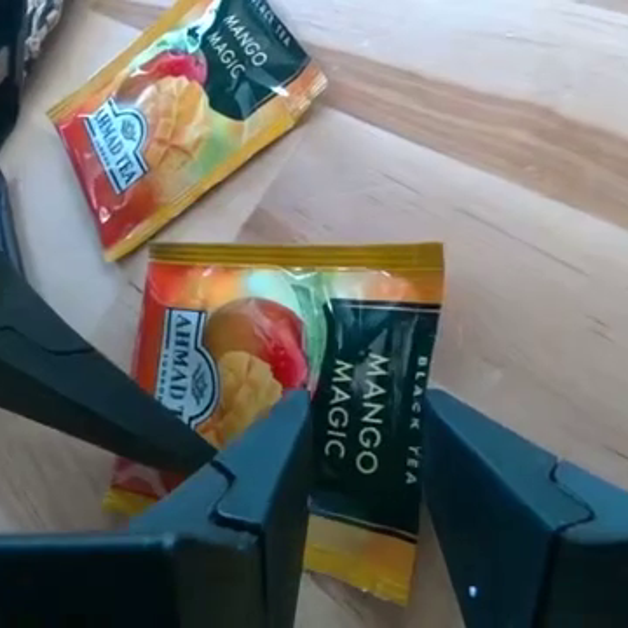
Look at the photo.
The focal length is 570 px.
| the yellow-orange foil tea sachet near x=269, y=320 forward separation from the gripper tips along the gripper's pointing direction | 2.2 centimeters |
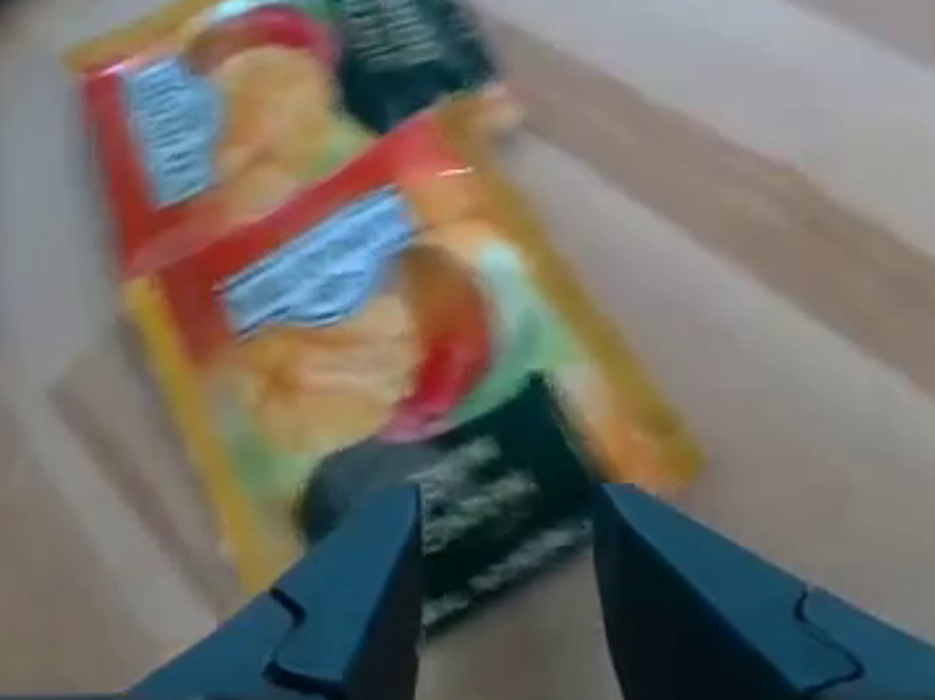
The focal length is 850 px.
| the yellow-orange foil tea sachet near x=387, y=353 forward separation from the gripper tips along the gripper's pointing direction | 2.7 centimeters |
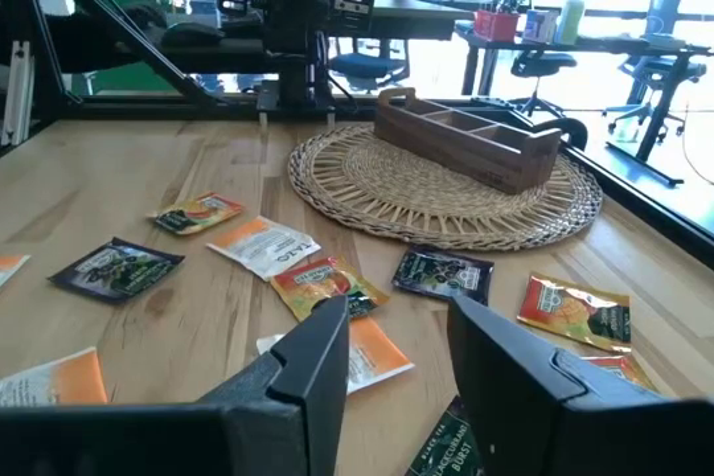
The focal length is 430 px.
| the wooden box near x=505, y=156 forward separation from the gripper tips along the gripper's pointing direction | 38.2 centimeters |
